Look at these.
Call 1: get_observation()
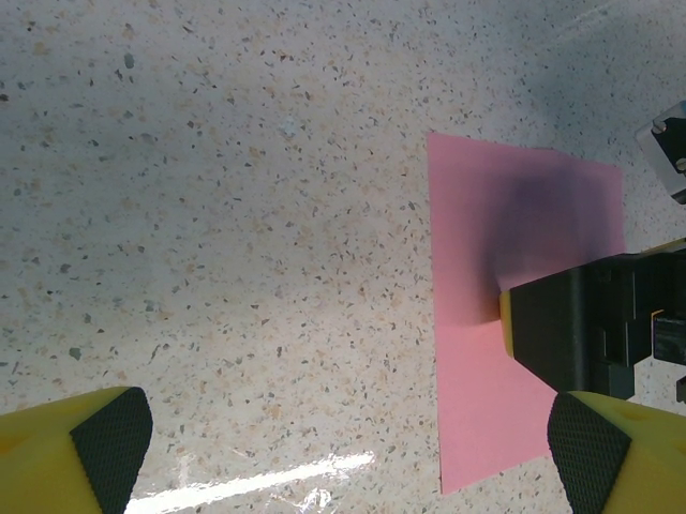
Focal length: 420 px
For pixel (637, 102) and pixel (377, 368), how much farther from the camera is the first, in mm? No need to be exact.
131 mm
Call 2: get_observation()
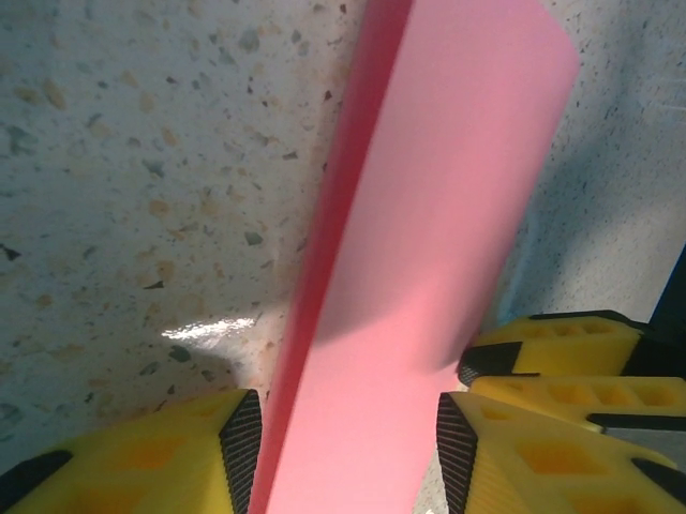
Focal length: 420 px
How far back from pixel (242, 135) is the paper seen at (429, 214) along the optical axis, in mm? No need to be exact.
43 mm
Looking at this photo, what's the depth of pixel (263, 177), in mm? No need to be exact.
79 mm
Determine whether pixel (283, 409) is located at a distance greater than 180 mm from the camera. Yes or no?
no
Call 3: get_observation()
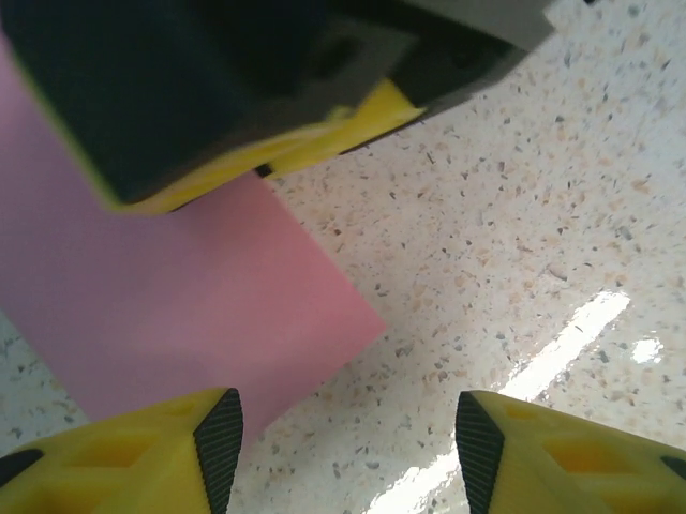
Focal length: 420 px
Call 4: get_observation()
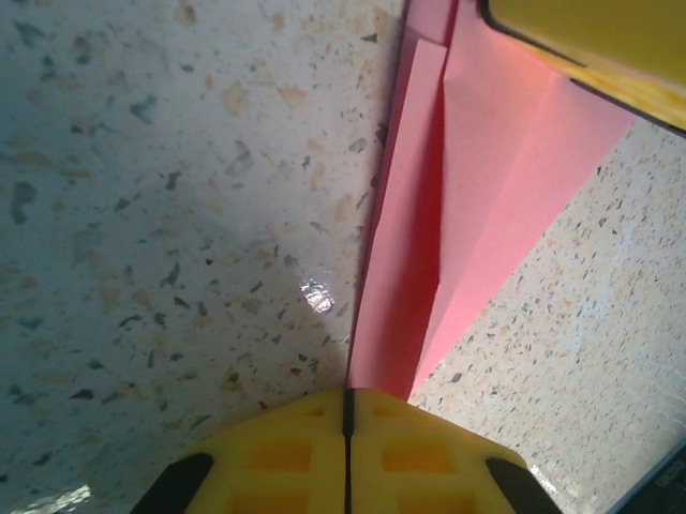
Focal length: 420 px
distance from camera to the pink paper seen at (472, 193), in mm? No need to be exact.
92 mm
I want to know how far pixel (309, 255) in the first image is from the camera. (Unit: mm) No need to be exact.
184 mm
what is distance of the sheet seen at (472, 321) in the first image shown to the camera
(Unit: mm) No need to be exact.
230 mm
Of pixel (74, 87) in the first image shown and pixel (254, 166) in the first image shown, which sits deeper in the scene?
pixel (254, 166) in the first image shown
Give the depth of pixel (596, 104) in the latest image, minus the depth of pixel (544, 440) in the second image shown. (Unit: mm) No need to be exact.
39 mm
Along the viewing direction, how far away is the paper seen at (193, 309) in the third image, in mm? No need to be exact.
136 mm
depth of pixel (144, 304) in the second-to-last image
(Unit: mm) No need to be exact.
136 mm
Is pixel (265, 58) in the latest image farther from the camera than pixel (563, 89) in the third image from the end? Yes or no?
no
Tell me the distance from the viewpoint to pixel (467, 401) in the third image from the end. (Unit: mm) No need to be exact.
81 mm
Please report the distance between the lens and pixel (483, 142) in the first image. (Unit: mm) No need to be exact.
240 mm
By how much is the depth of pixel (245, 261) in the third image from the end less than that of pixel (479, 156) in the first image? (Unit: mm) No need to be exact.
154 mm
